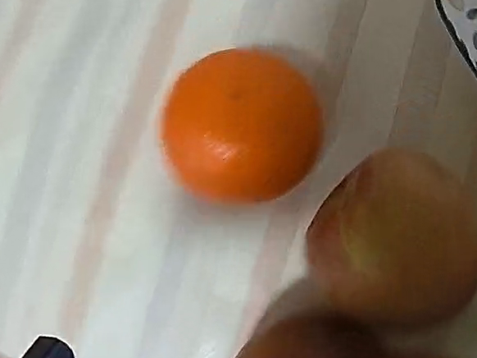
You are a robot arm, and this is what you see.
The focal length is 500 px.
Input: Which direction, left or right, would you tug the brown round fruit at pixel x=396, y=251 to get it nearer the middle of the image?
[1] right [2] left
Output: [2] left
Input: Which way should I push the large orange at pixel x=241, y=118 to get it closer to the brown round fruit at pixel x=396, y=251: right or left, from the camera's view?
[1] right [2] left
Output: [1] right
